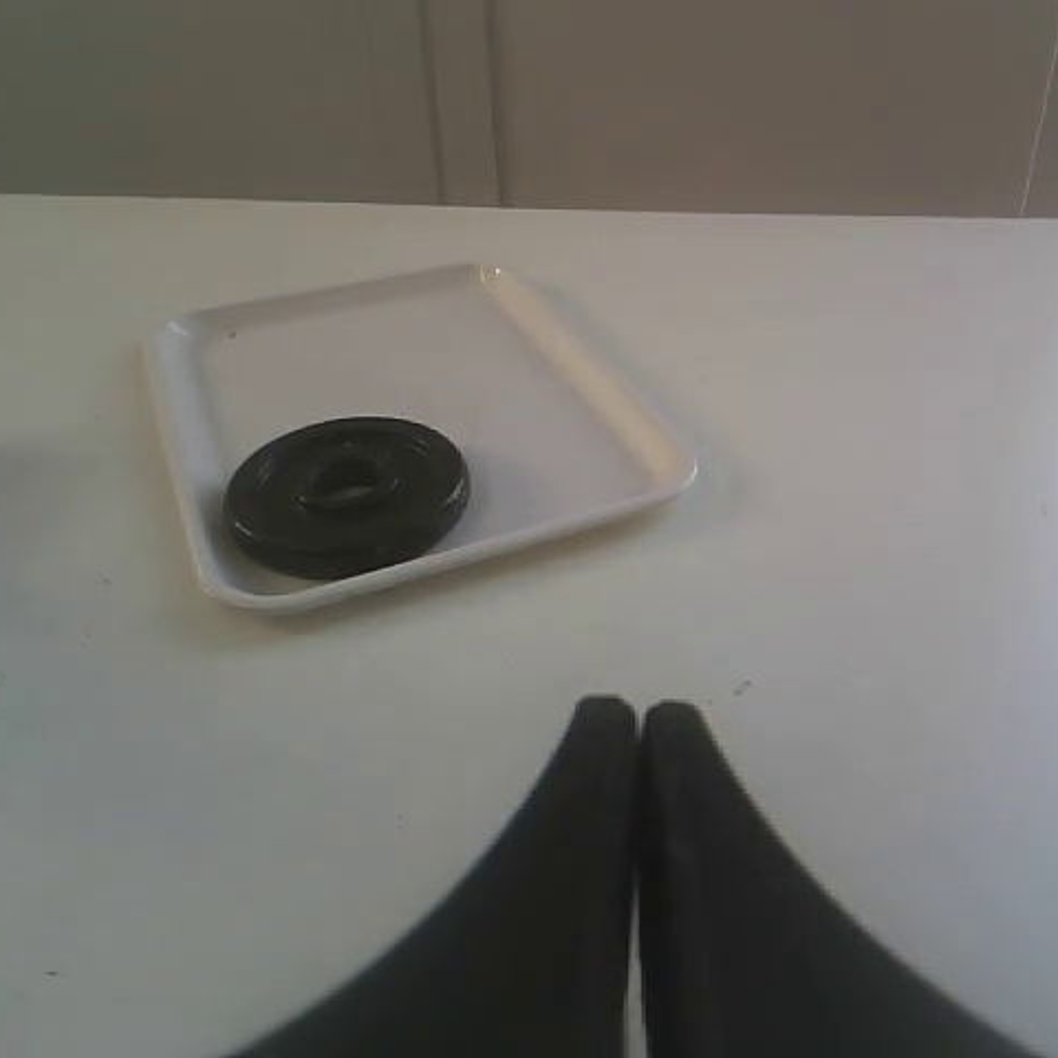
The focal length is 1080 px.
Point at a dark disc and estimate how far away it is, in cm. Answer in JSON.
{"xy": [344, 497], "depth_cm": 42.4}
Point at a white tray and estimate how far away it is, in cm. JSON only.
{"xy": [457, 351], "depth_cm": 55.1}
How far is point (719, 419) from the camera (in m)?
0.496
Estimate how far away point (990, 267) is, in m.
0.621
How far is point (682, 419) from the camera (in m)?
0.497
